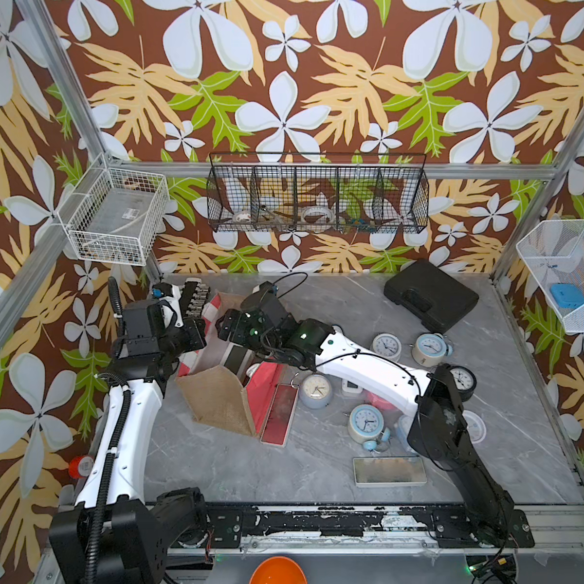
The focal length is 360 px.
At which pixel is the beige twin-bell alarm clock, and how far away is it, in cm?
(433, 346), 100.0 cm
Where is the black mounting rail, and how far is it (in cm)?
(447, 525), 75.6 cm
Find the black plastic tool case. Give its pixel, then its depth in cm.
(438, 299), 109.1 cm
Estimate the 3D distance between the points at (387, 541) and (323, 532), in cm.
13.5
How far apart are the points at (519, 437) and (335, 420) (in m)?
0.46
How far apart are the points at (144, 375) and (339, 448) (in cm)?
51.8
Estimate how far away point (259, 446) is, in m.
0.86
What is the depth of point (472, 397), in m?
0.95
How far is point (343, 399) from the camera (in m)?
0.94
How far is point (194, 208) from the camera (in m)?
1.06
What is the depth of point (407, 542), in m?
0.74
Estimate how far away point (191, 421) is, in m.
0.90
